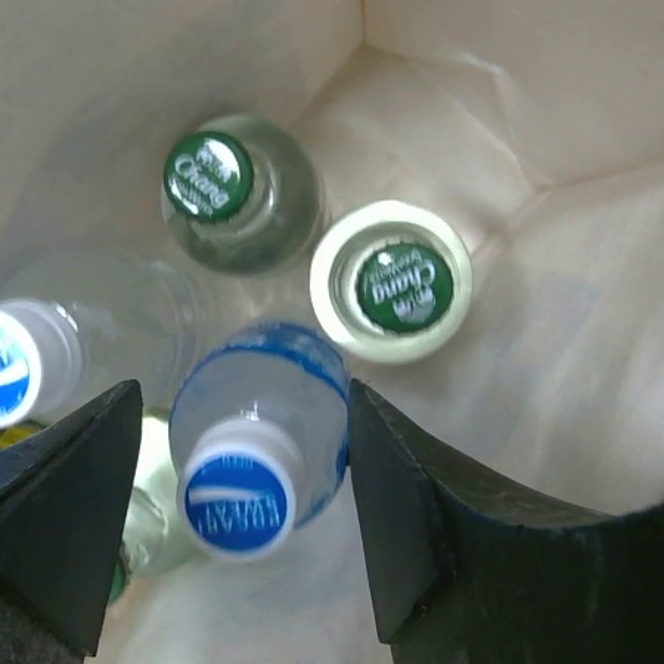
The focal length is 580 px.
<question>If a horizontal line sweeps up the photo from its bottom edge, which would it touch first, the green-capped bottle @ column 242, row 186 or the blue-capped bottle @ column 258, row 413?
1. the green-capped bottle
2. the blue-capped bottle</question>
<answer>2</answer>
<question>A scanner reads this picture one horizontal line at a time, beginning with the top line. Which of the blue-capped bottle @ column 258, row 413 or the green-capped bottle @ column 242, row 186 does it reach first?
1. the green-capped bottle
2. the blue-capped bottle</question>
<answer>1</answer>
